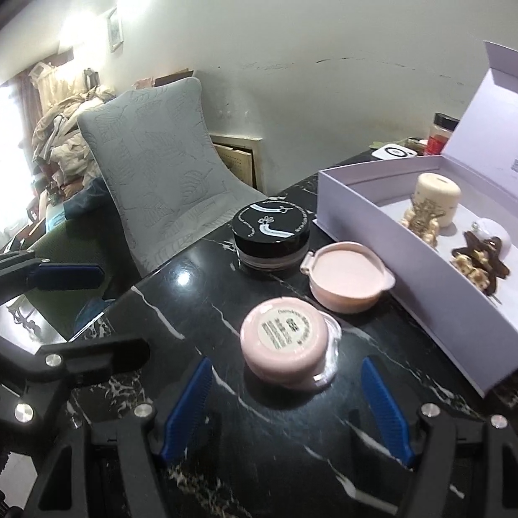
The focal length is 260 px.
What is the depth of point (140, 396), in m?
0.143
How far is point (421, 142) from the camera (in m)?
0.399
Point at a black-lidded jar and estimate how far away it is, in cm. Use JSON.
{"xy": [271, 234], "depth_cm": 19.7}
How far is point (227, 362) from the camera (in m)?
0.161
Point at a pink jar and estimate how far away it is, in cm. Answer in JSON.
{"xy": [284, 341], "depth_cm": 13.3}
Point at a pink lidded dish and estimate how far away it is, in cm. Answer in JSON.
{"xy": [346, 278], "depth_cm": 18.1}
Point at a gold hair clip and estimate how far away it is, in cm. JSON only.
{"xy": [422, 221], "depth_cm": 21.7}
